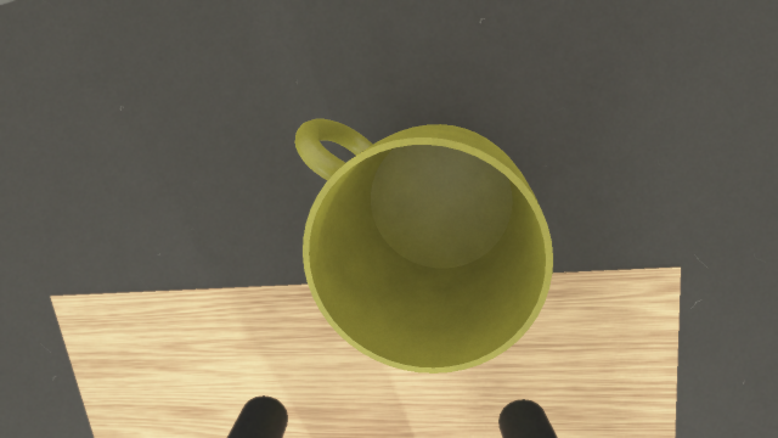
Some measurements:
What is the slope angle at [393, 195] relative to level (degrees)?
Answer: 0°
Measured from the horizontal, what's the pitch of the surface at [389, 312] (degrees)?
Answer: 88°
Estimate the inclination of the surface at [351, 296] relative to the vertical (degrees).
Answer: 1°
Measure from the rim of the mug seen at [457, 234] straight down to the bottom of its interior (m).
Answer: 0.092 metres
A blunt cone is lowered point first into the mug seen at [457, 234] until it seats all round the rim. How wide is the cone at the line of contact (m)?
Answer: 0.089 metres
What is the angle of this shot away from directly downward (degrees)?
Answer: 19°
